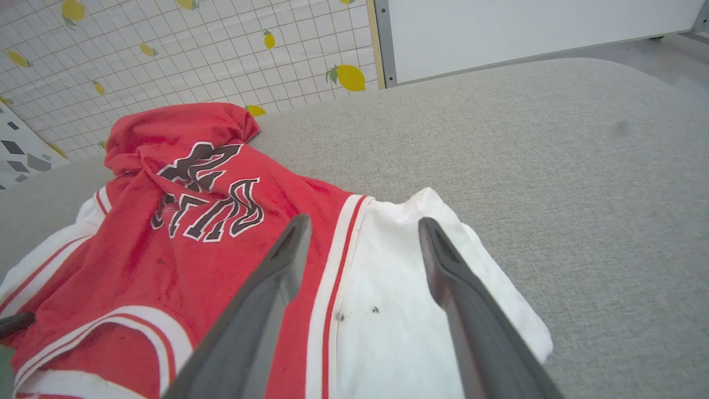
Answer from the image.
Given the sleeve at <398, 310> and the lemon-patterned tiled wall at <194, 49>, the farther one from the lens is the lemon-patterned tiled wall.
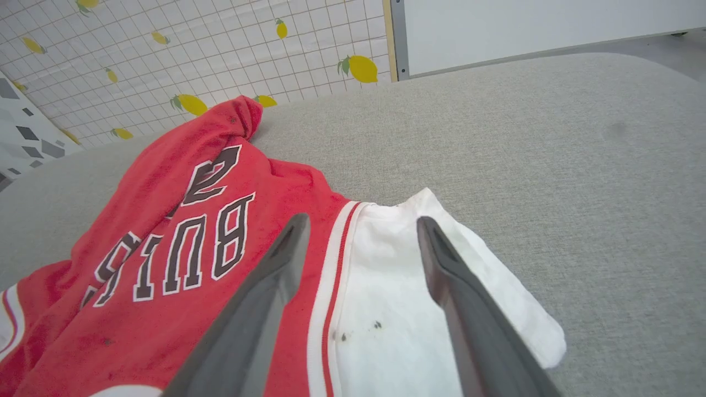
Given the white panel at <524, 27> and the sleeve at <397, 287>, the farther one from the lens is the white panel.
